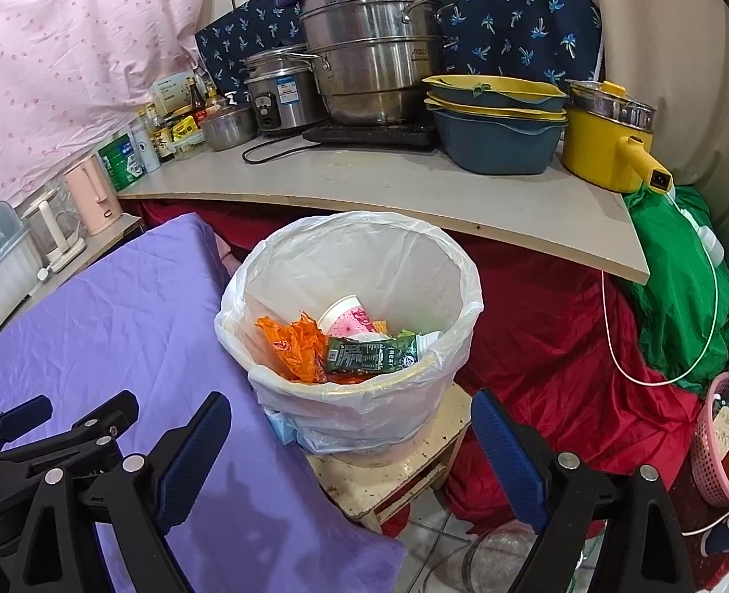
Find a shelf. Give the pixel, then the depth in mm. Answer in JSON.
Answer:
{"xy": [377, 187], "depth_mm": 442}

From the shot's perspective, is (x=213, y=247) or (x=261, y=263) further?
(x=213, y=247)

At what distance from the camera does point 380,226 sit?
39.2 centimetres

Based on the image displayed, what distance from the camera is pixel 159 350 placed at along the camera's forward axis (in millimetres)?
309

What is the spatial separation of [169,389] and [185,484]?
25.1 cm

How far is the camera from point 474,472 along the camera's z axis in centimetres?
63.8

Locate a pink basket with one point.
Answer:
(709, 444)

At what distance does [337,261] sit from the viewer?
1.398 feet

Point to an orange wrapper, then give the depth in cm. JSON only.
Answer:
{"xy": [293, 346], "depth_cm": 28.9}

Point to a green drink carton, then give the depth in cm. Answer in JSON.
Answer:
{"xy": [371, 359], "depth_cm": 30.8}

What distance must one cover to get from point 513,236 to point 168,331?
41.1cm

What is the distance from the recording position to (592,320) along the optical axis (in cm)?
47.5

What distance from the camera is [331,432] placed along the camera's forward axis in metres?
0.258

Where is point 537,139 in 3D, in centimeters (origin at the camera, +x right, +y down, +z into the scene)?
(25.0, -22.7, 37.8)

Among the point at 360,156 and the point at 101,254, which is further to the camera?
the point at 101,254

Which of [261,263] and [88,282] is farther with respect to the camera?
[88,282]

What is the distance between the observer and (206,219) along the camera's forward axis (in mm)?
708

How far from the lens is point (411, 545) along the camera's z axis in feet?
2.229

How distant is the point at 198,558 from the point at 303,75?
922 mm

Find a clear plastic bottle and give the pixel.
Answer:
(491,556)

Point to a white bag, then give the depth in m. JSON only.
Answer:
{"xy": [350, 221], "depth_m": 0.396}

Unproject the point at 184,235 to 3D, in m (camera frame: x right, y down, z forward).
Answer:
(-0.324, -0.112, 0.512)

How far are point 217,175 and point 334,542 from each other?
71.1cm
